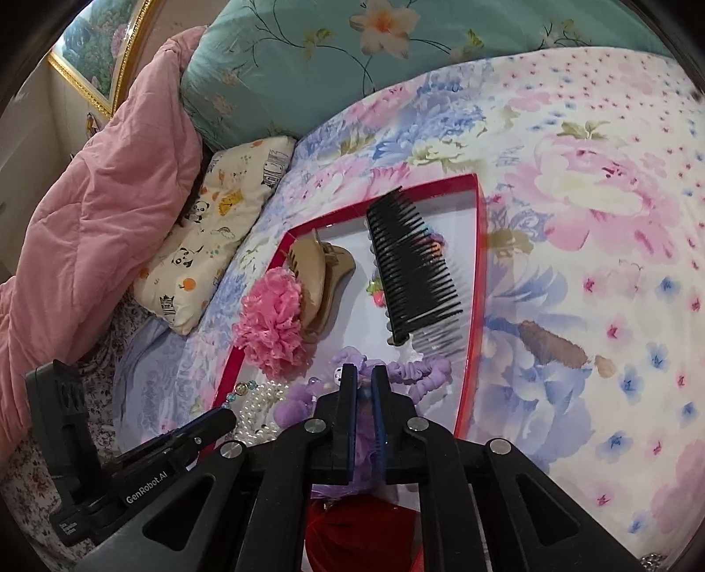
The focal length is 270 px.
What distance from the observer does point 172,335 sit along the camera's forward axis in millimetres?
463

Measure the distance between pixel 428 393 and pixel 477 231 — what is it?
0.10 meters

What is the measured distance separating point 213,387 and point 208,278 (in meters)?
0.22

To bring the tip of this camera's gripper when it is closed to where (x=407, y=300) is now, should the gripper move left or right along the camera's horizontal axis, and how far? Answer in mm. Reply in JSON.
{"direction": "right", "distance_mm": 28}

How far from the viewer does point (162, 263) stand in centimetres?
43.3

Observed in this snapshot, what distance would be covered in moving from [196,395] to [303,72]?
533mm

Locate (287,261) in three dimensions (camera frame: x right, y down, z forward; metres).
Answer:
(-0.078, -0.045, 0.291)

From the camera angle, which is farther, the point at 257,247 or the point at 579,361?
the point at 257,247

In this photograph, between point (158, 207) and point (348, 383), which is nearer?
point (348, 383)

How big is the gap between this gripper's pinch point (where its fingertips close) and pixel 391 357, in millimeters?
45

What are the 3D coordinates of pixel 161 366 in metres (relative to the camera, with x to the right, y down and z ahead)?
(-0.389, 0.128, 0.423)

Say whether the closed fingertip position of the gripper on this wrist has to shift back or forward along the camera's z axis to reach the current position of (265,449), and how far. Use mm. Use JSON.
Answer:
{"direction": "back", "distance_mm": 61}

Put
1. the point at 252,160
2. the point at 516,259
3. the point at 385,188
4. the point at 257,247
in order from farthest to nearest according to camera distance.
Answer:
the point at 252,160
the point at 257,247
the point at 385,188
the point at 516,259

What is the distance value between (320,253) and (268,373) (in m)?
0.11

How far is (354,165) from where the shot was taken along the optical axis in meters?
0.33

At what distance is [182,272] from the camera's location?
41.3 cm

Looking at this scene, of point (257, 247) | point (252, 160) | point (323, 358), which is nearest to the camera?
point (323, 358)

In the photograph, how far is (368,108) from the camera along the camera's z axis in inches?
13.25

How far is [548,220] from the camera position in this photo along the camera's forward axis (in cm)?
14.2

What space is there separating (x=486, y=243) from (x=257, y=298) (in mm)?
180

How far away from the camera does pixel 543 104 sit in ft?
0.60

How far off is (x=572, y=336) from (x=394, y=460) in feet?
0.38

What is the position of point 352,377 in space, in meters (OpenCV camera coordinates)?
(-0.002, 0.031, 0.109)

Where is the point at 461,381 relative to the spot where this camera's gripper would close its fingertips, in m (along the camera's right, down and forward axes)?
(0.055, 0.007, 0.006)

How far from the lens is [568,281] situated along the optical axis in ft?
0.40

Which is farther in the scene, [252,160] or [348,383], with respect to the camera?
[252,160]

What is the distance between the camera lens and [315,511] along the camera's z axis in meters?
0.12
